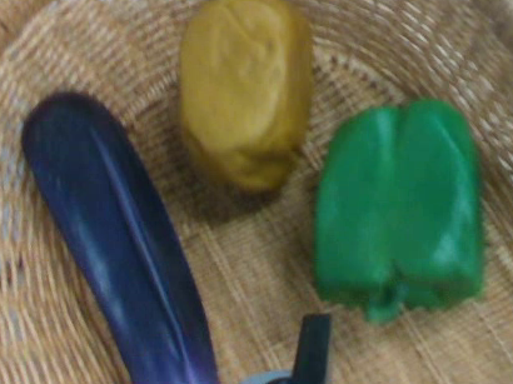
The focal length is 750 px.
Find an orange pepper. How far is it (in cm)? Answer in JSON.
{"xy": [245, 83], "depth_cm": 30.0}
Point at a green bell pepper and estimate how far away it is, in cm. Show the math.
Pixel: (401, 209)
Opposite edges: (388, 106), (403, 307)
Size in the image = sqrt((403 - 388)**2 + (307 - 106)**2) = 202 px
Physical size ~ 7.8 cm
Distance = focal length * physical size / size in the image = 750 * 7.8 / 202 = 29.0 cm
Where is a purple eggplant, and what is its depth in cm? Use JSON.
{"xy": [119, 245], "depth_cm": 31.2}
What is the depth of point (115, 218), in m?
0.314
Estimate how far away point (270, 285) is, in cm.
33.7
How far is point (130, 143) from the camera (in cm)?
33.8
